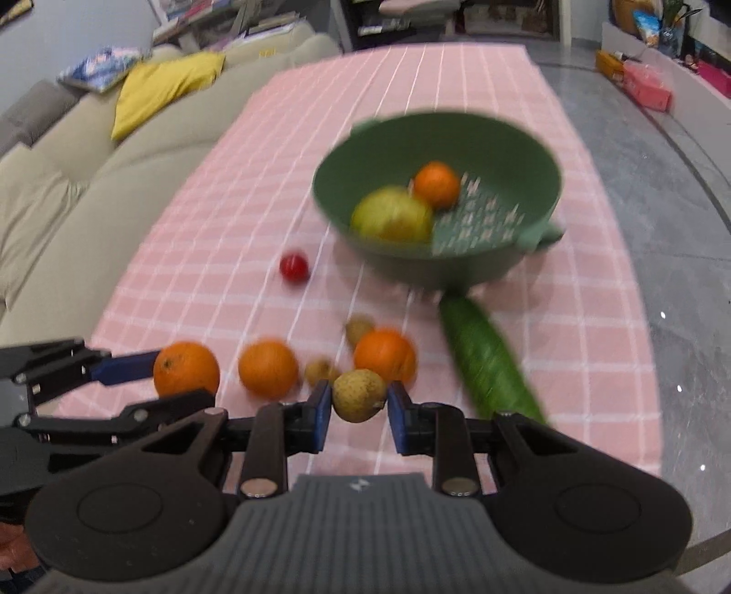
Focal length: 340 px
To move the yellow-green fruit at pixel (393,215) onto the spot where the red fruit at pixel (293,266) is, which way and how far in camera left/right, up/down and forward/back? [cm] left by 8.4, then down by 3.3, then forward by 4.7
Tell me whether the cucumber needs to go down or up in the image to reach the red fruit at pixel (293,266). up
To get to the red fruit at pixel (293,266), which way along the depth axis does the cucumber move, closer to the camera or farther from it? farther
Compared with the green colander bowl at pixel (471,265), is the small brown fruit at pixel (357,394) on the right or the left in the picture? left
With the red fruit at pixel (293,266) as the reference, is the small brown fruit at pixel (357,394) down or up on screen? down
Quick one: in the image, is the green colander bowl at pixel (471,265) down or up from the small brown fruit at pixel (357,394)? up
